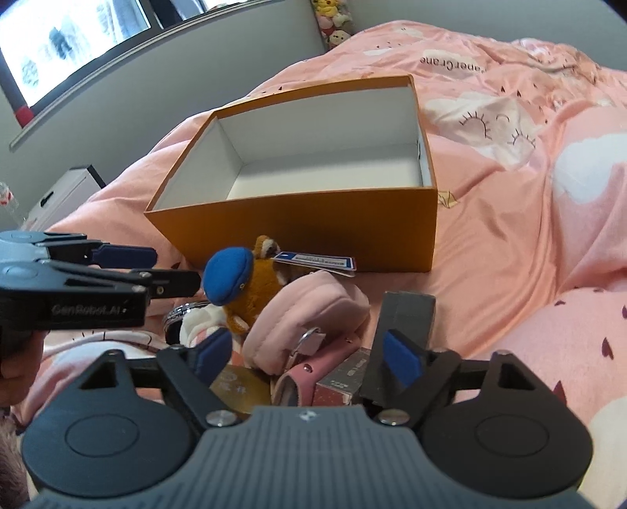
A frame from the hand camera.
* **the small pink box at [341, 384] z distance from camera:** 7.0 inches
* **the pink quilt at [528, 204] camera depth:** 10.1 inches
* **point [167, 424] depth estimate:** 2.0 inches
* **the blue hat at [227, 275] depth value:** 7.9 inches
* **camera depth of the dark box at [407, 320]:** 6.9 inches
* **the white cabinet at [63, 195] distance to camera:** 24.7 inches
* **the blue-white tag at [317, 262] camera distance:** 8.2 inches
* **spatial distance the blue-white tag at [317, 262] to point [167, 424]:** 6.6 inches
